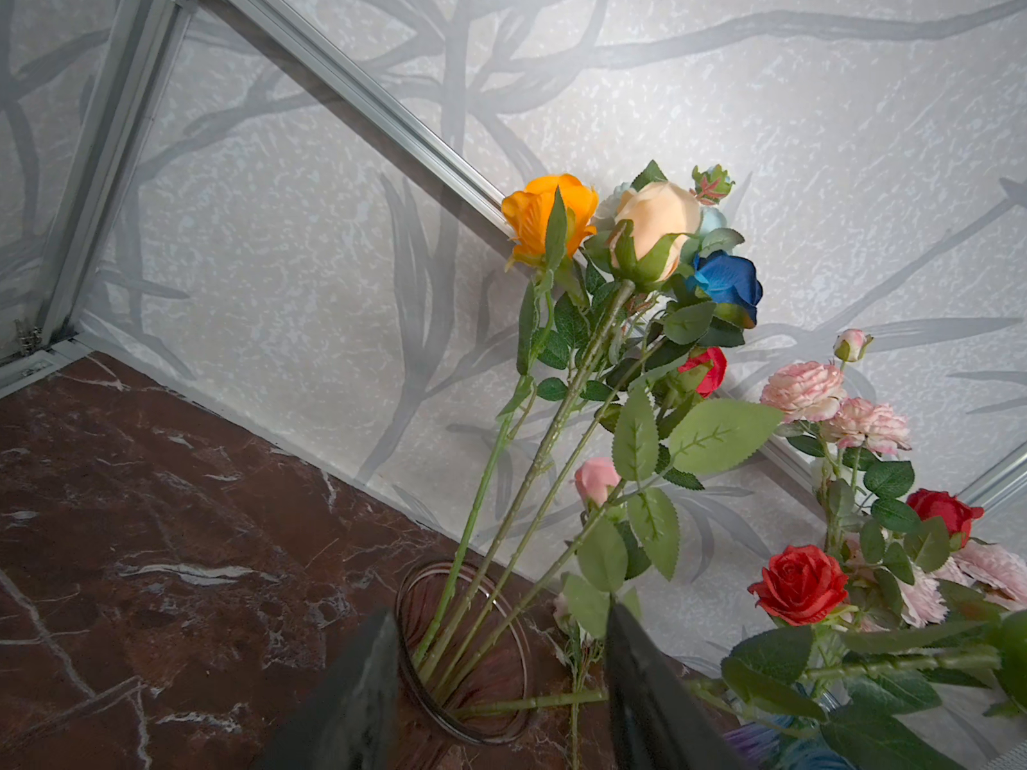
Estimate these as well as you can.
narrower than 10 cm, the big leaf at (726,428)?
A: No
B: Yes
B
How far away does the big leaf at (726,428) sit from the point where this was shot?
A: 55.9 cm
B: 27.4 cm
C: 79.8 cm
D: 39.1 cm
B
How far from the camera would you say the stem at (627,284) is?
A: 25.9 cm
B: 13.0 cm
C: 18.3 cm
A
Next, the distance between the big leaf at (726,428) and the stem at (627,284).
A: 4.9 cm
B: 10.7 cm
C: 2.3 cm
B
